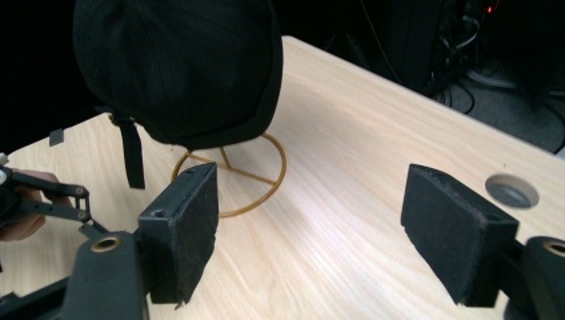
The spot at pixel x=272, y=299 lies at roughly 273 millimetres from the camera.
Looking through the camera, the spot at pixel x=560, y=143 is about 1219 millimetres away.
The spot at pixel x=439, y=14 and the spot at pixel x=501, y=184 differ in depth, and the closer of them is the spot at pixel x=501, y=184.
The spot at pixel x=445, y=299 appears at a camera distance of 254 millimetres.
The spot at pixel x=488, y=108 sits 1419 millimetres from the camera.
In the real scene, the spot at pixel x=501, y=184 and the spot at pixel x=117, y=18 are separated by 419 millimetres, point to point.
